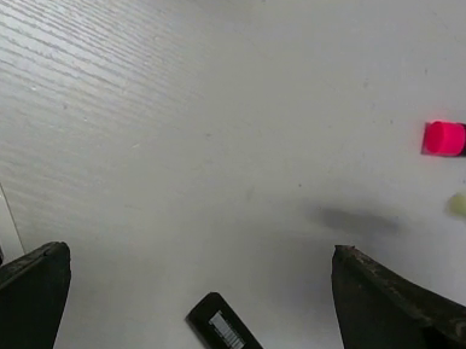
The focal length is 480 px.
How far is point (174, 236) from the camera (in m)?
0.268
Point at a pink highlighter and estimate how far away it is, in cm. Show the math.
Position in the image: (446, 139)
Endpoints: (461, 155), (464, 124)
Size in pixels = √((464 - 461)² + (155 - 124)²) = 31 px
True size ≈ 2.6 cm
Distance from the camera = focal length · true size / size in pixels = 480 · 2.6 / 31 = 40.3 cm
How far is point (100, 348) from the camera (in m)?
0.255
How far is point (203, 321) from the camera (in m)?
0.279
